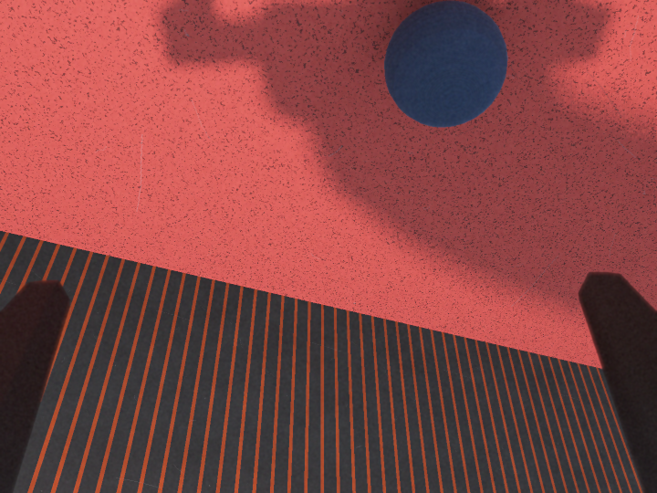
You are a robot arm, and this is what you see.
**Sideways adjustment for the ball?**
Right: 2.1 inches

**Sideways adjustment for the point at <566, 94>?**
Right: 5.3 inches

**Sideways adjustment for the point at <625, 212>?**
Right: 8.0 inches

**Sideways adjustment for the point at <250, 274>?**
Left: 2.2 inches

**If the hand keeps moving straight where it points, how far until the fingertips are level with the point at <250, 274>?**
8.1 inches

